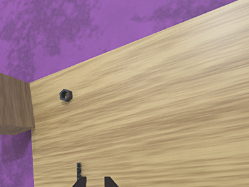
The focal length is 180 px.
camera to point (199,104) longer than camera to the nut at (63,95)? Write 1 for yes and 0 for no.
0
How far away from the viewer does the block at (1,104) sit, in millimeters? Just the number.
218
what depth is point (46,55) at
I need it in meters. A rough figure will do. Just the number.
0.29
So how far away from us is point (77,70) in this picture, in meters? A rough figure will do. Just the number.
0.26
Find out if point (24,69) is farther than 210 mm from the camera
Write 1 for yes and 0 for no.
1
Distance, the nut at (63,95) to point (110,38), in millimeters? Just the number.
102
